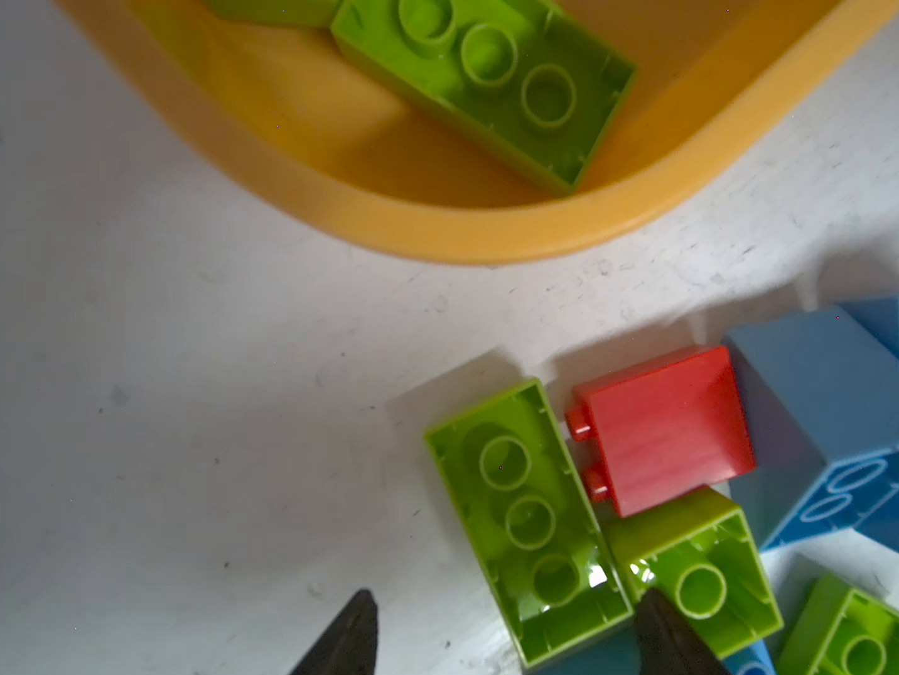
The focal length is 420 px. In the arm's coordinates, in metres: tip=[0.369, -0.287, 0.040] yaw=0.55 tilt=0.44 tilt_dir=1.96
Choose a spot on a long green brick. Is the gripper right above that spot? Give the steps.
Long green brick: pixel (525, 516)
Going straight down, the gripper lands at: (498, 580)
Gap right in the image ≈ 0.008 m
Gap up in the image ≈ 0.014 m
Image right, in the arm's axes = (cos(yaw), sin(yaw)) = (cos(0.55), sin(0.55)) = (0.853, 0.523)
Image up, in the arm's axes = (-sin(yaw), cos(yaw)) = (-0.523, 0.853)
Move = gap right * image right + gap up * image up = 0.008 * (0.853, 0.523) + 0.014 * (-0.523, 0.853) = (0.000, 0.016) m
New position = tip + move = (0.369, -0.287) + (0.000, 0.016) = (0.369, -0.271) m
Length of the move = sqrt(0.000^2 + 0.016^2) = 0.016 m
Lined up (within 0.02 m)? 0.016 < 0.02, so yes
